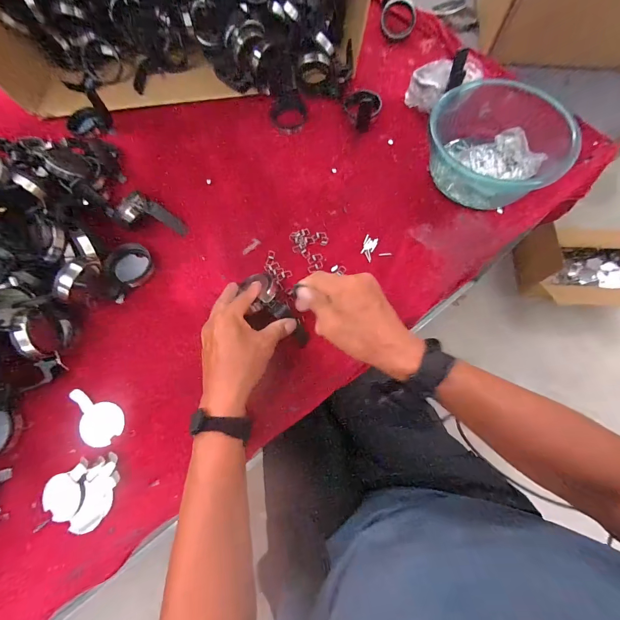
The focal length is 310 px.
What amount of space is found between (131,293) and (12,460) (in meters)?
0.26

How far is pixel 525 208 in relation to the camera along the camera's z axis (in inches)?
19.91

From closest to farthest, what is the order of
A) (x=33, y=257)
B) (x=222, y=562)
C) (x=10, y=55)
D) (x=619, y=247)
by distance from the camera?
(x=222, y=562) < (x=33, y=257) < (x=10, y=55) < (x=619, y=247)

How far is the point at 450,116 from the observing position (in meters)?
0.55

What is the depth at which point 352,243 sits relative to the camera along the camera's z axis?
1.655 ft

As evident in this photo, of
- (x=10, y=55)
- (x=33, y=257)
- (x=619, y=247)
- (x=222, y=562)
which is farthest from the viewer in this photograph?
(x=619, y=247)

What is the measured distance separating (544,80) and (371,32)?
13.37 inches

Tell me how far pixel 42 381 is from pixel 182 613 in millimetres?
346

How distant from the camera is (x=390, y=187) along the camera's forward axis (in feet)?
1.77

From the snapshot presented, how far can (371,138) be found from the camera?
57.7 centimetres

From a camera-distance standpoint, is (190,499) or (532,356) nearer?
(190,499)

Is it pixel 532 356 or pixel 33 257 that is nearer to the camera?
pixel 33 257

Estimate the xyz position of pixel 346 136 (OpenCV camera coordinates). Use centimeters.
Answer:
(6.7, -31.8, 57.3)

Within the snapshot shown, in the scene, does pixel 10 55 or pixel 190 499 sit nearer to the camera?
pixel 190 499

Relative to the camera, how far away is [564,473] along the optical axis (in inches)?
11.39

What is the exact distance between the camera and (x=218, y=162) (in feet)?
1.91

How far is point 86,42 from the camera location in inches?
24.41

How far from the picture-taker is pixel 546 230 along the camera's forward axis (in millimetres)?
891

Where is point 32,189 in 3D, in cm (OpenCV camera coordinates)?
(-39.0, -17.0, 44.0)

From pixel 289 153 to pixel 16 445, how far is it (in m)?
0.60

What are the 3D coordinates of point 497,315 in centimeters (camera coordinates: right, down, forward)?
(62.5, 1.8, 104.9)

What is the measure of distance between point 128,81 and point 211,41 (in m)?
0.18

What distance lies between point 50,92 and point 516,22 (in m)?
0.87
